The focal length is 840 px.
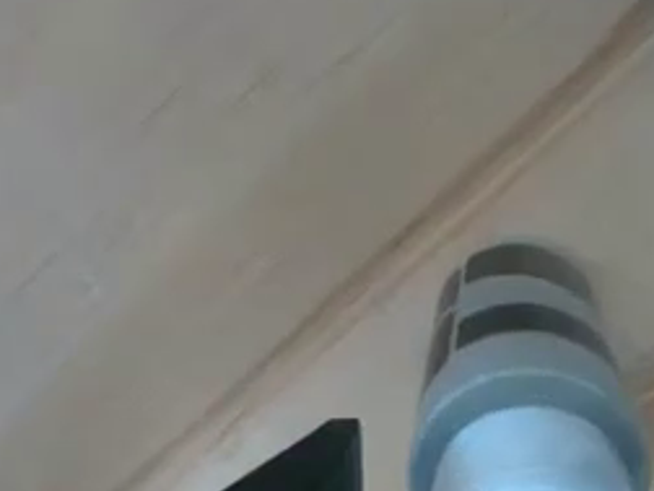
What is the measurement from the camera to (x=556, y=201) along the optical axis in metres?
0.17

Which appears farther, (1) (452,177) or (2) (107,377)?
(2) (107,377)

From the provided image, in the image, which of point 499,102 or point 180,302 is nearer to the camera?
point 499,102

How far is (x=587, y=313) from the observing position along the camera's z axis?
13.8 centimetres

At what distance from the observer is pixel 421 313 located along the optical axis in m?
0.19

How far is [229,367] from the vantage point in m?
0.20

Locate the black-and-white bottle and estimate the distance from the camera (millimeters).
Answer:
(525, 461), 90 millimeters

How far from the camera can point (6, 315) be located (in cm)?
20.6

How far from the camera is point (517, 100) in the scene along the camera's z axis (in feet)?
0.56

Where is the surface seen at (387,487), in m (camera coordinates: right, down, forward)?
(0.015, 0.058, 0.200)

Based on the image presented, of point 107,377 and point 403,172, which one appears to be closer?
point 403,172

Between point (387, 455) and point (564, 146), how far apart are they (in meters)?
0.08

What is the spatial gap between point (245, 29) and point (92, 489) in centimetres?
11.8

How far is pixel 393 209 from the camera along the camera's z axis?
0.598 ft

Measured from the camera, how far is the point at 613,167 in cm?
17.1

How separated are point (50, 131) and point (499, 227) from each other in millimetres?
98

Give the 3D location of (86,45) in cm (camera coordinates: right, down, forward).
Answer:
(-4.8, -4.1, 18.7)

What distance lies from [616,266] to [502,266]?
0.03 meters
